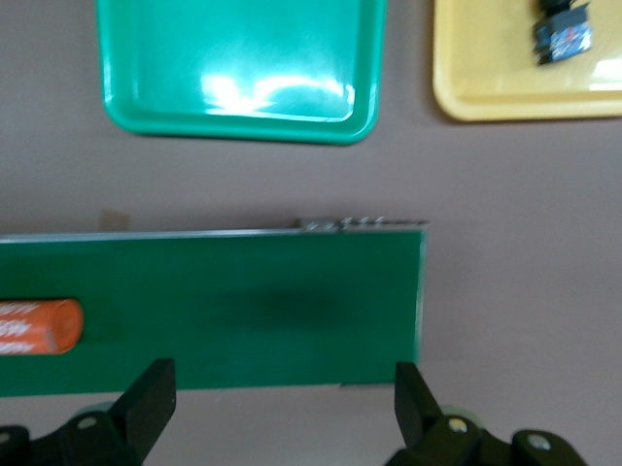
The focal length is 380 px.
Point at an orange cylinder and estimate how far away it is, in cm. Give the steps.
Location: (35, 327)
Edges: (41, 301), (42, 354)
Apparent size = √((42 - 41)² + (354 - 301)²) = 53 px
Real size ≈ 4.2 cm
Depth = focal length × real size / apparent size = 380 × 4.2 / 53 = 30.1 cm
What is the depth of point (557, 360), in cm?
44.5
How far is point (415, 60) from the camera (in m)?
0.365
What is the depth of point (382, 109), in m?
0.374
